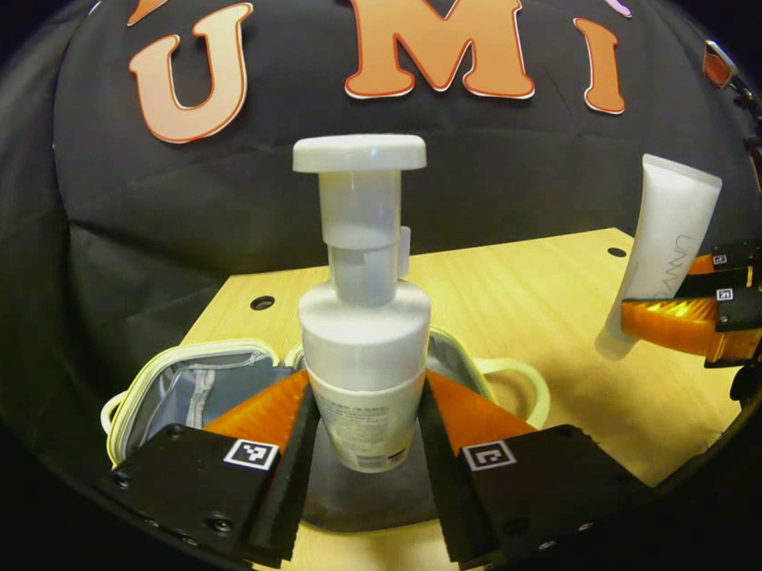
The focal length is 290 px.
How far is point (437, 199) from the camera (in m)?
0.607
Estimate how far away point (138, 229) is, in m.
0.563
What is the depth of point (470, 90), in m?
0.463
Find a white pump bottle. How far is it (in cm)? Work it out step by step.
Position in the image: (365, 312)
Edges: (298, 305), (429, 301)
Span in pixels = sqrt((429 - 298)^2 + (305 - 301)^2) = 131 px
True span ≈ 4.5 cm
Distance = focal length * true span / span in pixels = 290 * 4.5 / 131 = 10.0 cm
